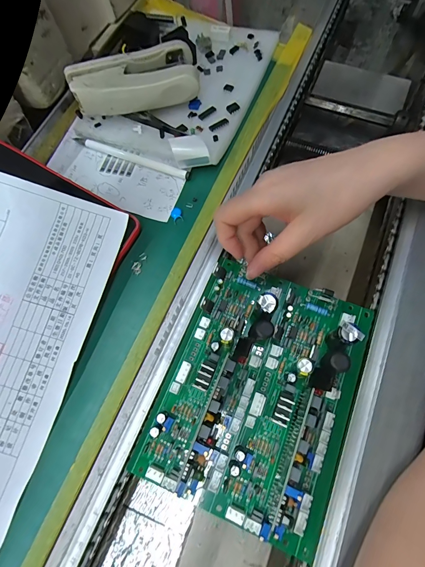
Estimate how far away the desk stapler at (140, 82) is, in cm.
29.6
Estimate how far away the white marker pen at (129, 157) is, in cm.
30.3
